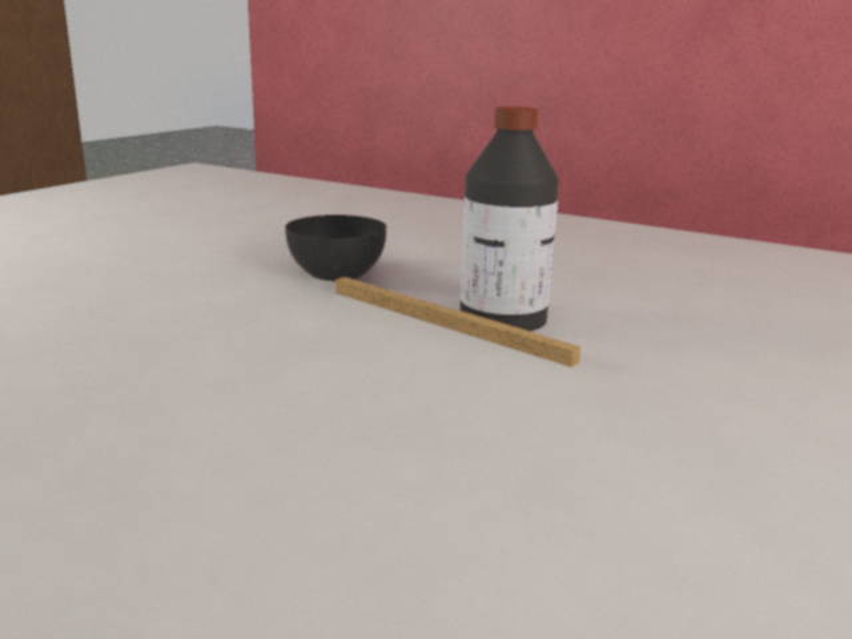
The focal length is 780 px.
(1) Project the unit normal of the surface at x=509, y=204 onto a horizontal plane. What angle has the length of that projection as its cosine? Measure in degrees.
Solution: 1
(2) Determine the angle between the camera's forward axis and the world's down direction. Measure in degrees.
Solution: 70
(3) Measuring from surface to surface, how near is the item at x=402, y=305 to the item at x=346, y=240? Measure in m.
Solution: 0.012
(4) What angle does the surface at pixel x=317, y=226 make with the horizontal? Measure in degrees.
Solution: 83
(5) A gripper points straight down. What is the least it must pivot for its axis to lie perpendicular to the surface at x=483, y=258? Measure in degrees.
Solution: 90
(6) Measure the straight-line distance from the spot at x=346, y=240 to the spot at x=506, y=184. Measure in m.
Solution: 0.166
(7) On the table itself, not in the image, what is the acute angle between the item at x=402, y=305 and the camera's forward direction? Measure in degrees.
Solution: 51
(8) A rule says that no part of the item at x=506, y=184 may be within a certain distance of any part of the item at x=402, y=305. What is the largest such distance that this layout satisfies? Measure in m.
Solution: 0.004
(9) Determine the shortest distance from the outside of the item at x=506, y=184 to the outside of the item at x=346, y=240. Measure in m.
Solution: 0.096
